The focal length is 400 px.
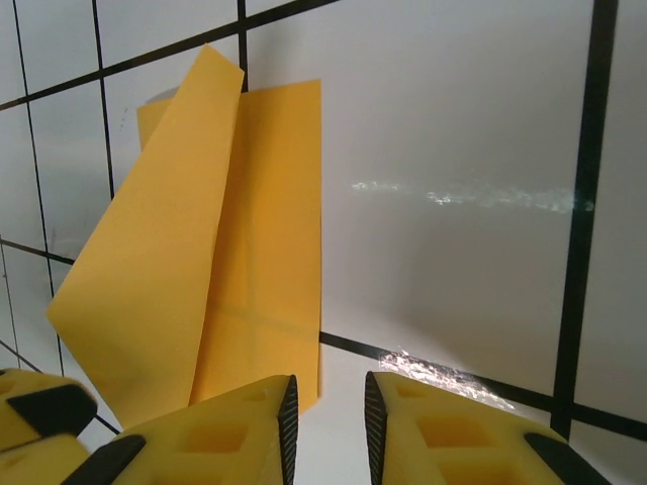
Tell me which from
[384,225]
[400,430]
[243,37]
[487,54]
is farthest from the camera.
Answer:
[243,37]

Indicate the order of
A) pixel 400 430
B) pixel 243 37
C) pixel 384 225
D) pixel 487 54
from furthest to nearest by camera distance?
pixel 243 37
pixel 384 225
pixel 487 54
pixel 400 430

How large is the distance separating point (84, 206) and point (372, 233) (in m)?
0.184

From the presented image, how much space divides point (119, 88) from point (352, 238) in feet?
0.456

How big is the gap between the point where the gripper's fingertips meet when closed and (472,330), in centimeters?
3.8

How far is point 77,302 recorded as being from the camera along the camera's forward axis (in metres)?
0.126

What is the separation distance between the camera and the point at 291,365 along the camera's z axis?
138 mm

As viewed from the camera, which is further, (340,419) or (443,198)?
(340,419)

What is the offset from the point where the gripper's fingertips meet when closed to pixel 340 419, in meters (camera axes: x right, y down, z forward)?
(0.003, 0.021, 0.035)

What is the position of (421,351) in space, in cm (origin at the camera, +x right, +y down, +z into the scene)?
(2.6, 2.8, 10.7)

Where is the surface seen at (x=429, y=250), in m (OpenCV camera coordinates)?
(0.027, 0.001, 0.102)

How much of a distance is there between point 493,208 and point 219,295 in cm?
10.7

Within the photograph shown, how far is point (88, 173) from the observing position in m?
0.212

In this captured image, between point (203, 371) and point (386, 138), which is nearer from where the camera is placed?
point (386, 138)

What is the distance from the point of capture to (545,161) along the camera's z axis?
83mm

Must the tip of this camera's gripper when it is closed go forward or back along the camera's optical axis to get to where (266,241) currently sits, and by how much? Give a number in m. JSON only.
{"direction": "forward", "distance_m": 0.044}

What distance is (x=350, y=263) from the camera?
0.117 metres

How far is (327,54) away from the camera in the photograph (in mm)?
112

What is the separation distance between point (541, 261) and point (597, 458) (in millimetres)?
44

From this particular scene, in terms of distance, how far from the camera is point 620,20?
73 millimetres

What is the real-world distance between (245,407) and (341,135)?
75 mm

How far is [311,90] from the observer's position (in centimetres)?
11.6

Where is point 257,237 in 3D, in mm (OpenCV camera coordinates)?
(-23, -3, 139)

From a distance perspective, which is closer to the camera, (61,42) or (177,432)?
(177,432)

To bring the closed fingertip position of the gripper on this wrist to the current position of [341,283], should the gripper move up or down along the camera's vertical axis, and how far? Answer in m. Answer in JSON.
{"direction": "up", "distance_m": 0.023}

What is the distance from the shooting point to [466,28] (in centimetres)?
8.9

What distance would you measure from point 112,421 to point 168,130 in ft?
0.657
